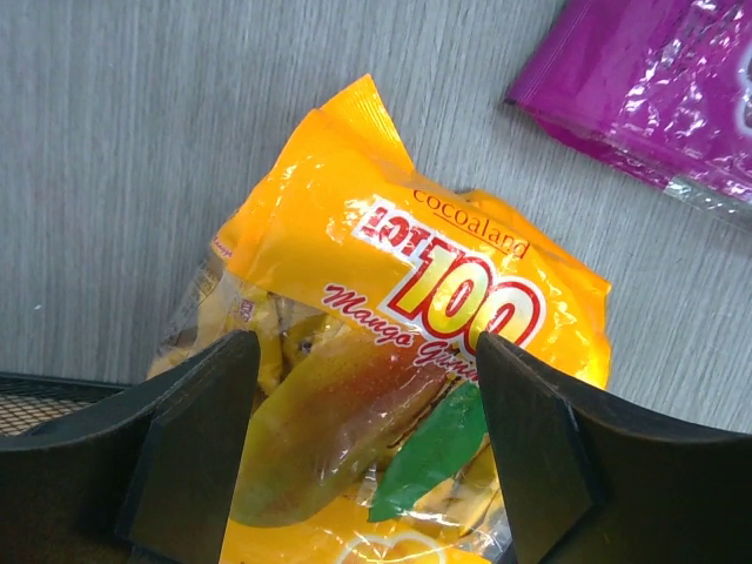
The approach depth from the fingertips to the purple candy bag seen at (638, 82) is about 5.7 centimetres.
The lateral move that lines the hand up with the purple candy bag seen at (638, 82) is 8.6 centimetres right.
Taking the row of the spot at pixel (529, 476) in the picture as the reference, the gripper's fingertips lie above it.
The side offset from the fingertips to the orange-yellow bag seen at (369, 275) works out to 0.1 centimetres right.
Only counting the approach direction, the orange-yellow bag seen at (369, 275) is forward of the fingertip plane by 1.0 centimetres.
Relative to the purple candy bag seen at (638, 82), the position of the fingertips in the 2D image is lower.
